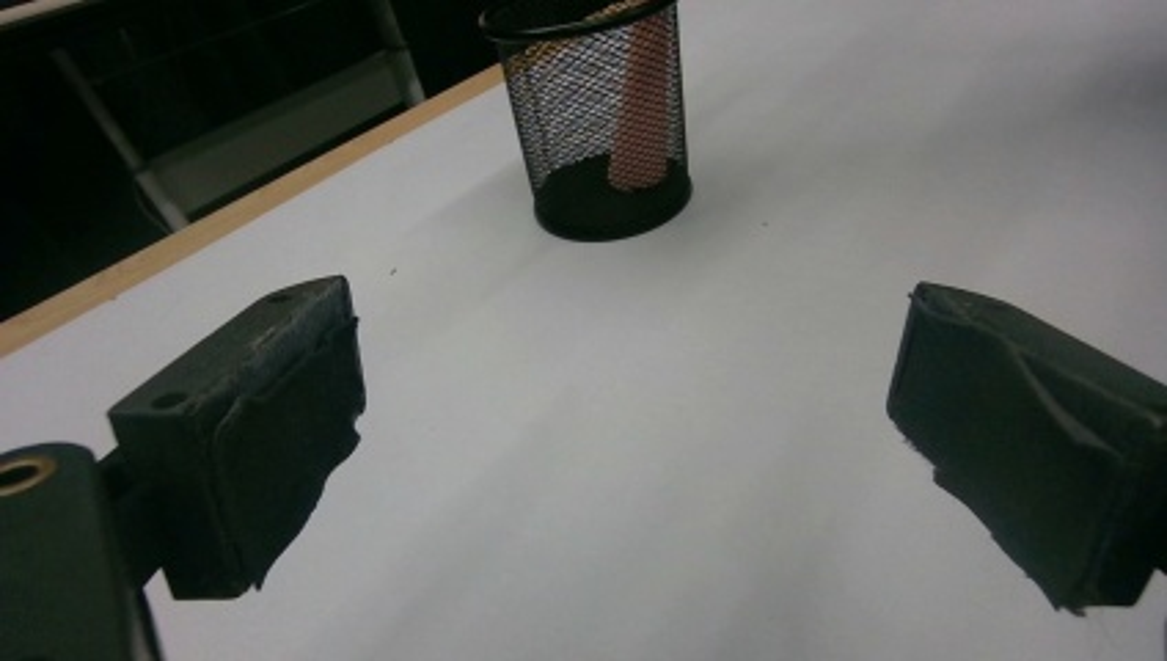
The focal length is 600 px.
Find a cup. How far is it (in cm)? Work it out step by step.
Position in the image: (606, 136)
Edge pixels: (517, 123), (684, 111)
Size in the image = sqrt((684 - 517)**2 + (123 - 111)**2) = 167 px
True size ~ 7.6 cm
Depth = focal length * true size / size in the image = 600 * 7.6 / 167 = 27.3 cm
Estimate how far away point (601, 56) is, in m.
0.24
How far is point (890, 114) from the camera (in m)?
0.34
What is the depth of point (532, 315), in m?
0.26
